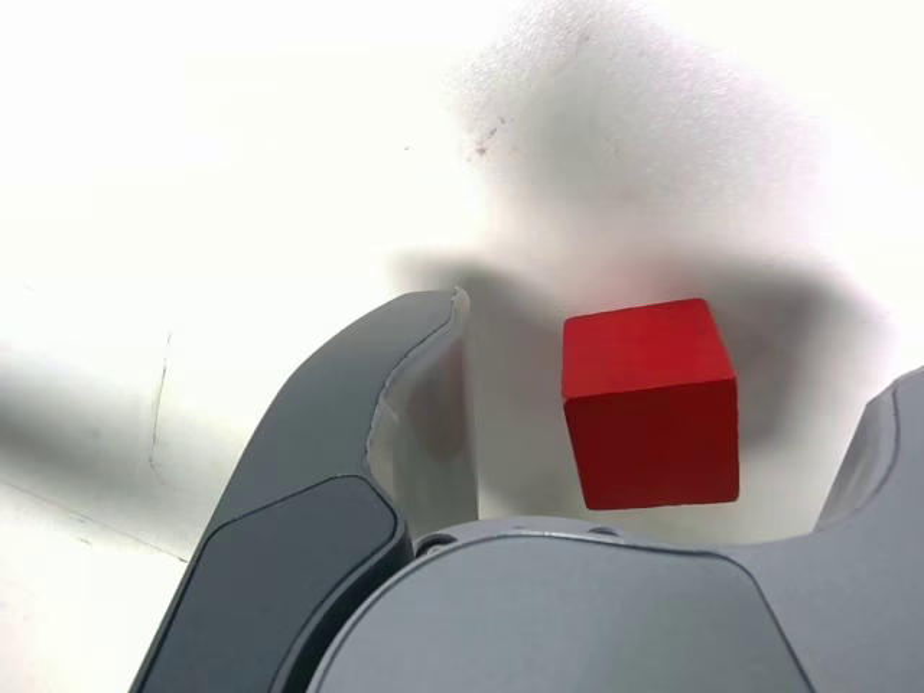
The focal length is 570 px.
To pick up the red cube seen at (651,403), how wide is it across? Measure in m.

The red cube seen at (651,403): about 0.037m.

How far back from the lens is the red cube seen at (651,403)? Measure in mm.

124mm, roughly.

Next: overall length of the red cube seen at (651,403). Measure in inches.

Roughly 2.1in.

